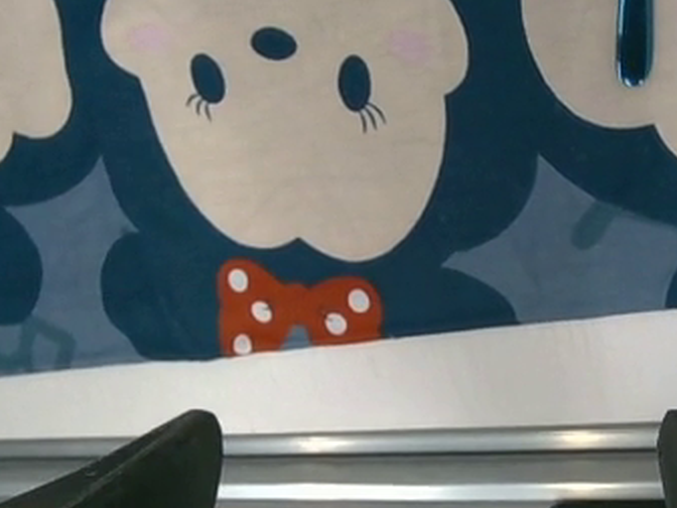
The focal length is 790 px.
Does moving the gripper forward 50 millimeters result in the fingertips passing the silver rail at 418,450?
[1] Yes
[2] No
[2]
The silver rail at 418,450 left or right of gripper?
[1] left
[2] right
[1]
